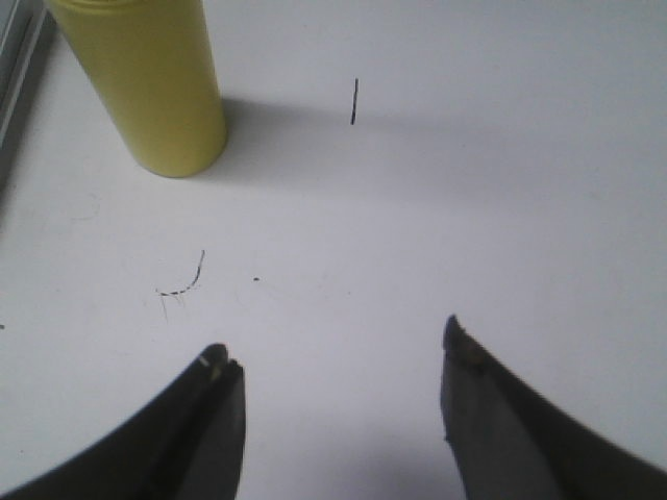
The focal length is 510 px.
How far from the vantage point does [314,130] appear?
35.4cm

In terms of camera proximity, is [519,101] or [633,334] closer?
[633,334]

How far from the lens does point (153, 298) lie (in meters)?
0.30

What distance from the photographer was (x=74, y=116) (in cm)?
33.9

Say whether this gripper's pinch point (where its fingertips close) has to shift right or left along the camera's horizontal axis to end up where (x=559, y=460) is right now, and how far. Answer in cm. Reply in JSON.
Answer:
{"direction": "right", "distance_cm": 2.7}

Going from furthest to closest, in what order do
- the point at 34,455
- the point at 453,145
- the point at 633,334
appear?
the point at 453,145
the point at 633,334
the point at 34,455

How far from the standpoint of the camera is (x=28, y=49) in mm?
331

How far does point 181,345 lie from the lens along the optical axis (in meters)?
0.30

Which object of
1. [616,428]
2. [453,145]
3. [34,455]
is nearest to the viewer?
[34,455]

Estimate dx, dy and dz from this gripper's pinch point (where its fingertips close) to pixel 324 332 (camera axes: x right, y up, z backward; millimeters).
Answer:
(-6, -25, -189)

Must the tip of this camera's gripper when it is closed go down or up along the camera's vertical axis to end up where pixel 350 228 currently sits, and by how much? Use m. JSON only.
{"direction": "up", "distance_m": 0.038}

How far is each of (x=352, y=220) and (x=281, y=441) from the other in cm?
13.9

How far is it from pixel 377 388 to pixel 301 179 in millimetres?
140

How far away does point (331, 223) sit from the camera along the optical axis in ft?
1.09

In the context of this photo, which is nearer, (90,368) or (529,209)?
(90,368)

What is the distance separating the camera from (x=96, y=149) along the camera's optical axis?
0.33 meters

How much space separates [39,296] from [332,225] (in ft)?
0.58

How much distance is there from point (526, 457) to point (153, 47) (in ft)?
0.71

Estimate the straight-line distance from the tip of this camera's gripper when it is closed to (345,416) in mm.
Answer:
186

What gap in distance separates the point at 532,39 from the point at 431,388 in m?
0.28

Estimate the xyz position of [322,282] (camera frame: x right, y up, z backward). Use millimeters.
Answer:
(-5, -28, -316)

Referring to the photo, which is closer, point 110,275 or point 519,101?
point 110,275

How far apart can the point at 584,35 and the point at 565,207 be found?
154mm

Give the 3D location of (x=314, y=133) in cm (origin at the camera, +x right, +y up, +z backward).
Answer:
(-1.1, 7.2, -35.3)

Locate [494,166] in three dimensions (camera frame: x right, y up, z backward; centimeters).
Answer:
(11.4, 5.0, -35.6)

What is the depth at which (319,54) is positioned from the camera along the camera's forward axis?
376 mm

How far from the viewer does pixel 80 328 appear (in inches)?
11.57
